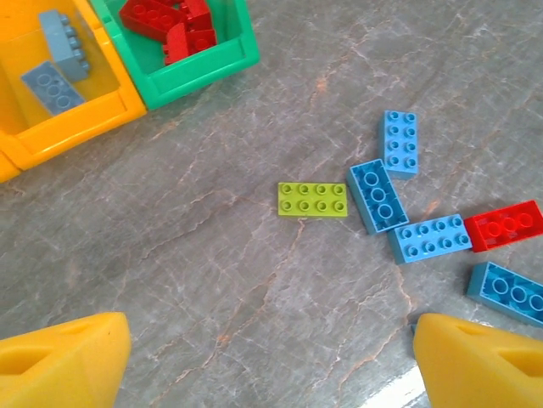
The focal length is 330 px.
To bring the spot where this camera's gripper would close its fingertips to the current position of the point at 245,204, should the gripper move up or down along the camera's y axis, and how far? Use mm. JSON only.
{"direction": "up", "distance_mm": 35}

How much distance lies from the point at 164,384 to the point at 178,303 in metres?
0.064

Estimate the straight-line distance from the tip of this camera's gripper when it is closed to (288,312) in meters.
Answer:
0.205

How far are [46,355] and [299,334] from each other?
24.2 centimetres

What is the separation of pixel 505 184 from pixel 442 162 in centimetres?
6.5

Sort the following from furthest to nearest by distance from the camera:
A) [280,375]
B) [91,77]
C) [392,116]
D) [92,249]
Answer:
[91,77], [392,116], [92,249], [280,375]

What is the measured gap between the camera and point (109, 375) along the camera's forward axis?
8.4 cm

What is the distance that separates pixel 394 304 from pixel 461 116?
0.702 feet

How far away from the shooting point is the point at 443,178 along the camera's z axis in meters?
0.331

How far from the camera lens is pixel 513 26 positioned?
39.0cm

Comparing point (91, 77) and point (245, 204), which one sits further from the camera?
point (91, 77)

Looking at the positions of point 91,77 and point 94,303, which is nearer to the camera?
point 94,303

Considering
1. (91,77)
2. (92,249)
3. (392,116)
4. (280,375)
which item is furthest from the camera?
(91,77)

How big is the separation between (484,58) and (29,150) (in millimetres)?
475

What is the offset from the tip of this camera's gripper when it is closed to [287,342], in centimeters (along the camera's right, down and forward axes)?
(1.6, 8.2, 18.8)

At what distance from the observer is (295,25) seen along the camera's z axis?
14.93 inches

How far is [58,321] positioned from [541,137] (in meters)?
0.500

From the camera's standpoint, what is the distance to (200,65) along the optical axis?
0.309 meters

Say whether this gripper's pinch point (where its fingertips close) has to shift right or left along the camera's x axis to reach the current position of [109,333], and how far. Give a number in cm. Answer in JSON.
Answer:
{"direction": "left", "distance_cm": 4.1}

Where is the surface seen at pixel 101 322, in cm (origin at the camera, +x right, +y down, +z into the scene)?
(-4.1, 2.9, 8.2)

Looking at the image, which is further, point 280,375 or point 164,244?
point 164,244

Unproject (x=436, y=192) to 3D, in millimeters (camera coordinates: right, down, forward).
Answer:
(166, -12, 326)

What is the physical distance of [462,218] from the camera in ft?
1.047

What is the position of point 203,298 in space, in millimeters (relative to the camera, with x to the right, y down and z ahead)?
(-56, 82, 290)

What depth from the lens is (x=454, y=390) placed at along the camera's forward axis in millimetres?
76

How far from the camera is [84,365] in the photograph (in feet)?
0.238

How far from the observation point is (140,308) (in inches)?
11.24
